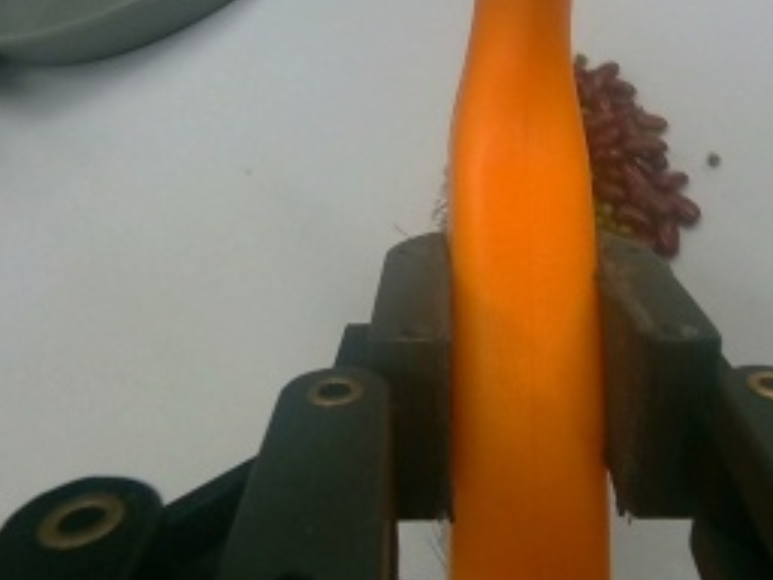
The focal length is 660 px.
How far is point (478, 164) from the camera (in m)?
0.083
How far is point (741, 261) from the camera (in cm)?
22.1
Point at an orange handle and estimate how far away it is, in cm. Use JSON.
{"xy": [532, 515], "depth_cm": 8.4}
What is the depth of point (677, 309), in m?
0.081
